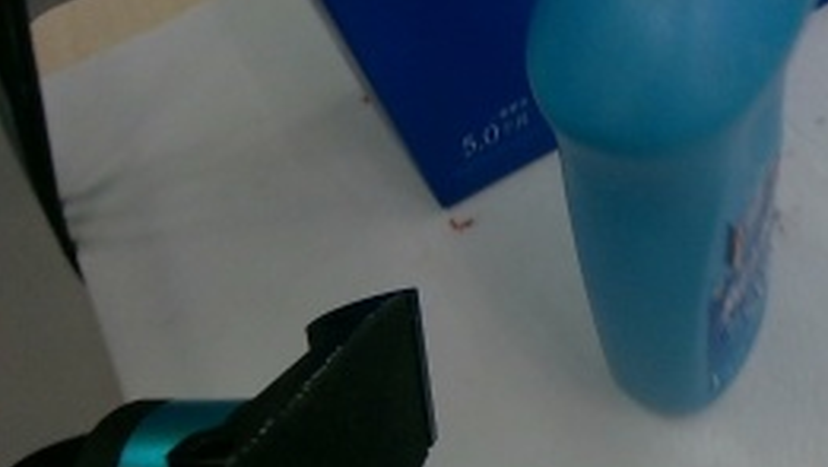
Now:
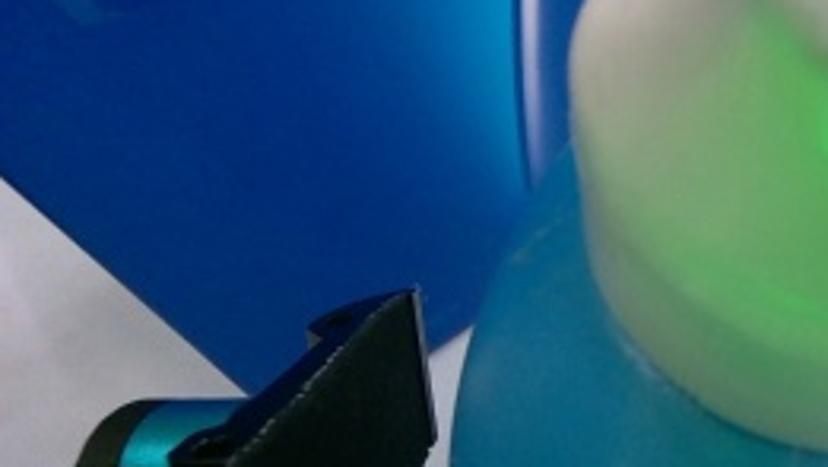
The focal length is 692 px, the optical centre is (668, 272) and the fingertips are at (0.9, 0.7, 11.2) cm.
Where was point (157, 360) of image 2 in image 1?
[378, 156]
